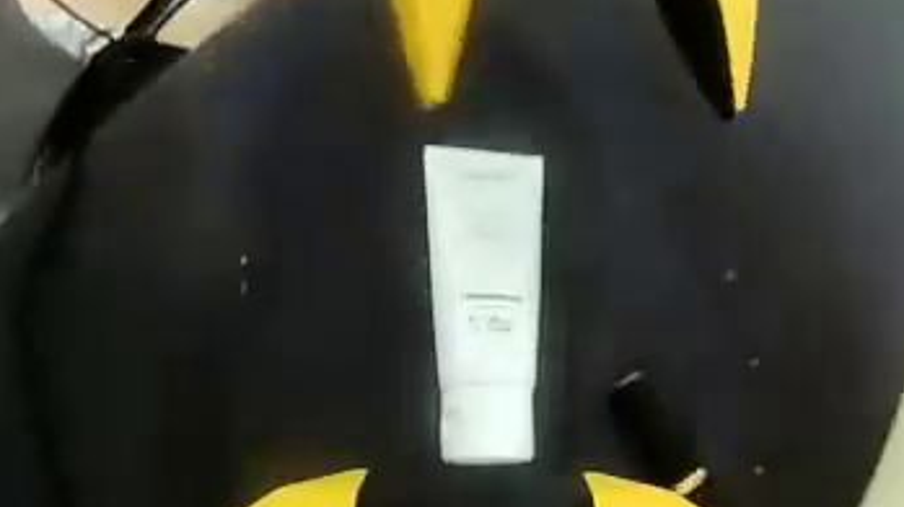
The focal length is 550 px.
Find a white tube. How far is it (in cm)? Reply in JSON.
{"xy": [480, 195], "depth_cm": 20.1}
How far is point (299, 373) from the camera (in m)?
0.170
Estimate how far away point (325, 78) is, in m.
0.211
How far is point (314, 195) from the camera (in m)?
0.193
